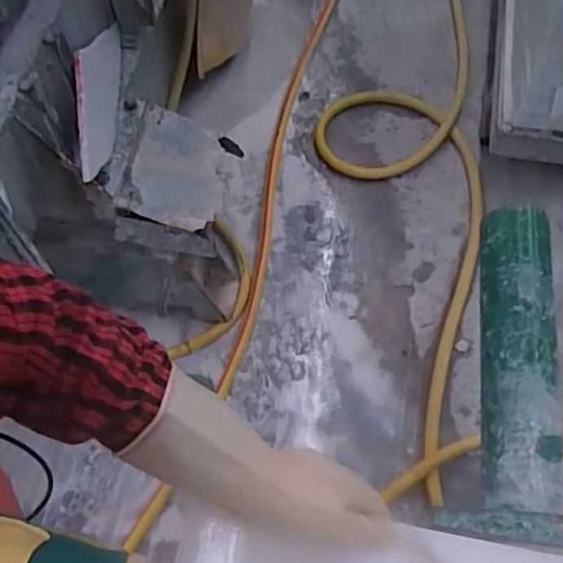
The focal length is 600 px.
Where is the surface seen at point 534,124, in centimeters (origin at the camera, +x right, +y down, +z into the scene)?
(55.7, -34.2, 138.2)

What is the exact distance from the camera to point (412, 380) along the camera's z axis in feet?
4.53

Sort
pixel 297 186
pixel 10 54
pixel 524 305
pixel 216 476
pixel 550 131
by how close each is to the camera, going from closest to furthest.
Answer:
1. pixel 216 476
2. pixel 524 305
3. pixel 10 54
4. pixel 550 131
5. pixel 297 186

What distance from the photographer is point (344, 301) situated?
1.46m

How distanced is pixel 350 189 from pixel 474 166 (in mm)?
318

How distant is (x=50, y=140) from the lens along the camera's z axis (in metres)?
1.02

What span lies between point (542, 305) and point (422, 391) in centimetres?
67.3

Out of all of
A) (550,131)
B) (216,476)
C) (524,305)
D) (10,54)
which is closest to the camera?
(216,476)

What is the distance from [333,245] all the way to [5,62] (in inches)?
32.96

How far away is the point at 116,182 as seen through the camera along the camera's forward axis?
1.13 m

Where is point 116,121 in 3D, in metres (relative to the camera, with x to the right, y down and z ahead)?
(-0.320, -0.306, 1.186)

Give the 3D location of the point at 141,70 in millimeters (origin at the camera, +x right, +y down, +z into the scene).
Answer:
(-292, -435, 1287)

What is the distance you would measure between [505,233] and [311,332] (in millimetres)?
696

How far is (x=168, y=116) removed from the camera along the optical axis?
1.24 metres

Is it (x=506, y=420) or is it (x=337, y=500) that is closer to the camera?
(x=337, y=500)

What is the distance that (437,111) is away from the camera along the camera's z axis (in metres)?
1.70

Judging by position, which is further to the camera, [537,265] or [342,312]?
[342,312]

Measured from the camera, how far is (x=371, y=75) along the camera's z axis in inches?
71.97

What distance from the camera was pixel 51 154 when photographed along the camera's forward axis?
1.01 metres

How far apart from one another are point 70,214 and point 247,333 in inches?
18.87

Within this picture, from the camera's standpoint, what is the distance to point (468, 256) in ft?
4.87

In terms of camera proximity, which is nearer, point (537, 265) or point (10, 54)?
point (537, 265)

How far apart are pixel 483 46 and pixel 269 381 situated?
1.12 meters
